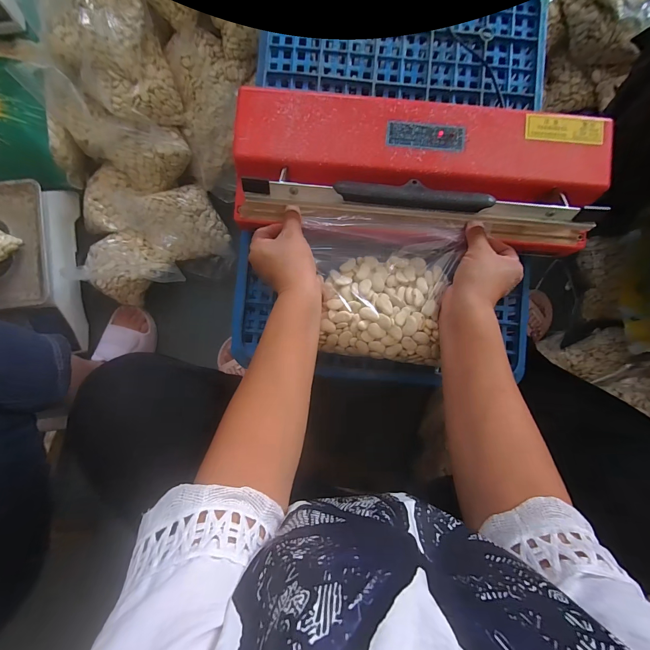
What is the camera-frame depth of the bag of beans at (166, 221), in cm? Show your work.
Edges: (83, 204), (230, 237)
True span across the line of sight ≈ 32.5 cm
Span in pixels = √((230 - 83)² + (237 - 204)²) = 151 px
Focal length ≈ 320 px
Distance from the camera = focal length × true span / span in pixels = 320 × 32.5 / 151 = 68.9 cm
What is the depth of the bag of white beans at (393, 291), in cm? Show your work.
Edges: (305, 237), (463, 237)
True span across the line of sight ≈ 19.4 cm
Span in pixels = 463 - 305 = 158 px
Distance from the camera = focal length × true span / span in pixels = 320 × 19.4 / 158 = 39.3 cm
